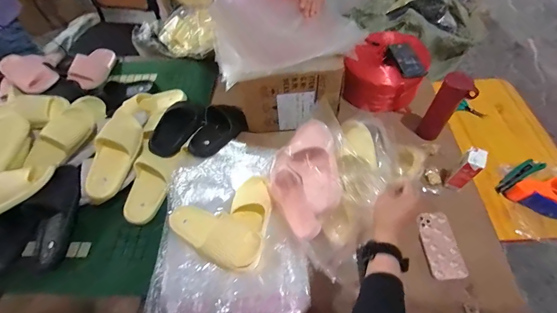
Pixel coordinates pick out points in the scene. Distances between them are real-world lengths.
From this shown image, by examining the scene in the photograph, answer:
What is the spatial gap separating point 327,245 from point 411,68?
59.4 centimetres

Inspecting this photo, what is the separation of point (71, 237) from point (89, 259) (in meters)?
0.076

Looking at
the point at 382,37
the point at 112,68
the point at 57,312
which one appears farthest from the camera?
the point at 112,68

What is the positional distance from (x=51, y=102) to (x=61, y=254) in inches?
17.14

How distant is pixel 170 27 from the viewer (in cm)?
118.1

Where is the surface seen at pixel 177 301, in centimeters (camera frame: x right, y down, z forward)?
(-21.5, 31.0, 61.2)

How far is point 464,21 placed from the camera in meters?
1.137

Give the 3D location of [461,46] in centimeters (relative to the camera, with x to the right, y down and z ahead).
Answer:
(67.6, -40.8, 106.0)

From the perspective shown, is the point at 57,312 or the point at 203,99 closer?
the point at 57,312

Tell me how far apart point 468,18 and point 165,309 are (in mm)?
1414

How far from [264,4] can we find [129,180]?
648 mm

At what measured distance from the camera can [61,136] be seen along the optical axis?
2.680ft

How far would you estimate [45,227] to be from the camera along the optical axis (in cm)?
74.0

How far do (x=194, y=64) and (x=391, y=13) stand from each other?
0.817 m

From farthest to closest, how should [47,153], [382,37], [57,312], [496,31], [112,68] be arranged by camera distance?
[496,31]
[112,68]
[382,37]
[47,153]
[57,312]

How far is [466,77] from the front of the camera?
70.7 cm

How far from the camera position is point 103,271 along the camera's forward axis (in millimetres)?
714

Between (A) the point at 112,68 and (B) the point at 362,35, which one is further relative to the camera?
(A) the point at 112,68

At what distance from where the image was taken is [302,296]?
60.9 centimetres

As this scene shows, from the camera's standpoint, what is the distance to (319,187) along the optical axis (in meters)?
0.603

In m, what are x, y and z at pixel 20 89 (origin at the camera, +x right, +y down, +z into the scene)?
(-0.818, -0.214, 0.909)

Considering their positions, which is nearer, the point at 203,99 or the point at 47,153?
the point at 47,153

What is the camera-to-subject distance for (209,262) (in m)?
0.657
